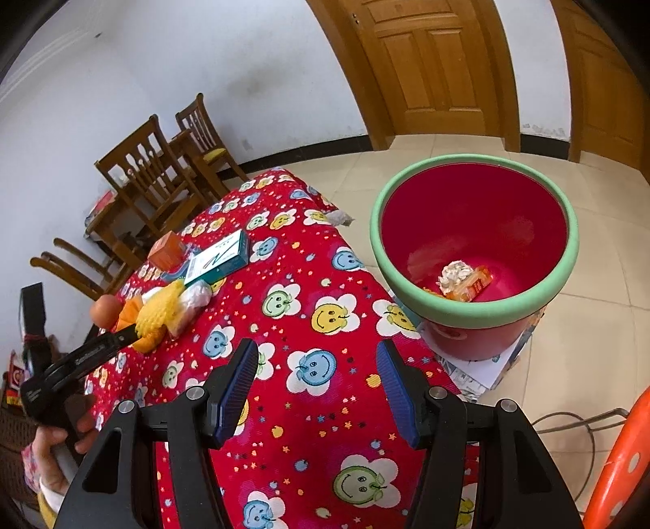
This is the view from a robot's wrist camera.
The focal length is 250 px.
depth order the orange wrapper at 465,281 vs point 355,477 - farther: orange wrapper at 465,281
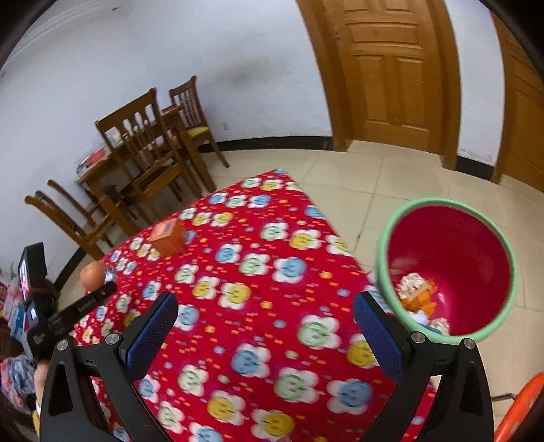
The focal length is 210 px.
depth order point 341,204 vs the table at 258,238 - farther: point 341,204
